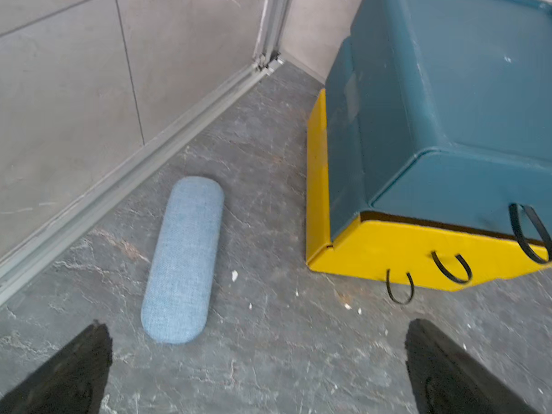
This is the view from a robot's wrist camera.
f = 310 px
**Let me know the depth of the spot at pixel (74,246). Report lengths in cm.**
31.8

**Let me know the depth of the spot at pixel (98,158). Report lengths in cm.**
36.6

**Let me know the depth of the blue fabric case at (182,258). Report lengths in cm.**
30.1

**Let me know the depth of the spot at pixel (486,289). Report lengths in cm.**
41.2

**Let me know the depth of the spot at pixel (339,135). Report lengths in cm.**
30.6

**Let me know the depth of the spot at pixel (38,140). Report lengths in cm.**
28.2

